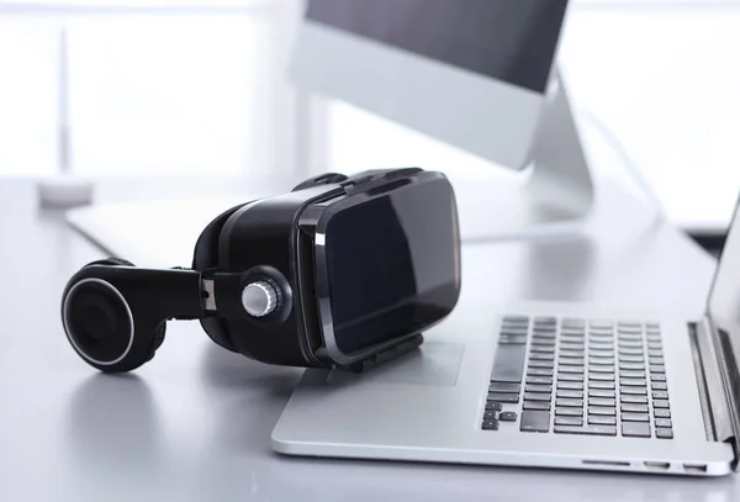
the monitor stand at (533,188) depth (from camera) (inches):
71.4
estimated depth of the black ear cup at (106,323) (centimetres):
119.5
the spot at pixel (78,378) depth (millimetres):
1209
